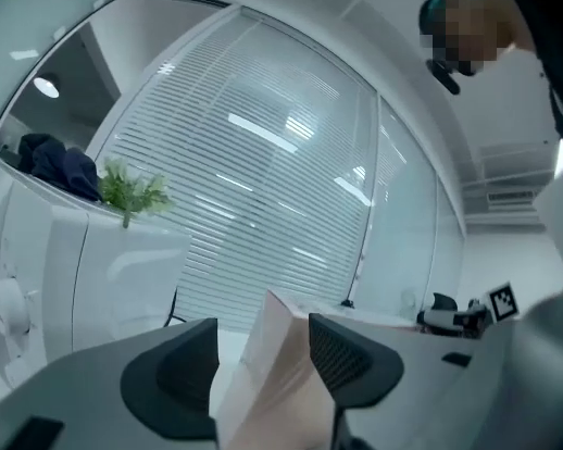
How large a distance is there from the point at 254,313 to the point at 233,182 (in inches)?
17.91

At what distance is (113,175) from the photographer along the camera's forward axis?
19.8 cm

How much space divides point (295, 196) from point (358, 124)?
0.64 meters

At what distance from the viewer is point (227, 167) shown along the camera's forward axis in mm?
506

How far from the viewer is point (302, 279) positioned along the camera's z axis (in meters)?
0.61

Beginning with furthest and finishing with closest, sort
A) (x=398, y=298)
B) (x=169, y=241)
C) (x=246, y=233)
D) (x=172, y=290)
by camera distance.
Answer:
(x=398, y=298)
(x=246, y=233)
(x=172, y=290)
(x=169, y=241)

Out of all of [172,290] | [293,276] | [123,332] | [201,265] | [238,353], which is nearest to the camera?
[123,332]

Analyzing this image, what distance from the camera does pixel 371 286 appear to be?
77.6 centimetres

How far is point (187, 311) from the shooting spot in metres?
0.41

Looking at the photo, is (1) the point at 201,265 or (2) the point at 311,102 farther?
(2) the point at 311,102

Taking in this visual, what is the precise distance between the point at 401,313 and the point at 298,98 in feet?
4.80

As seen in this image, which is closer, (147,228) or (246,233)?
(147,228)

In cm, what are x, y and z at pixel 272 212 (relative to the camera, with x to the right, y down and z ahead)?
(-3.2, -4.4, 56.8)

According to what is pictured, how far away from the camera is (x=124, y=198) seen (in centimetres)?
21.2

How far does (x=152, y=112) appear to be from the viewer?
39.1cm

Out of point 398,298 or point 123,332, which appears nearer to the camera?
point 123,332

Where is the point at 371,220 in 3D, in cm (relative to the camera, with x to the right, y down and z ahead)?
(44.3, -2.7, 77.4)

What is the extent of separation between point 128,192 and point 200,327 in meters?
0.29

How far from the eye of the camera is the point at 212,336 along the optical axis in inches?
3.44

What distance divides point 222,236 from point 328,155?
568mm

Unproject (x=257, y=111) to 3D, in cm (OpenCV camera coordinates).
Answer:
(-8.5, -44.4, 56.5)

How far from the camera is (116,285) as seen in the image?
0.09m

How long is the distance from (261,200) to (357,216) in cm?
47.8
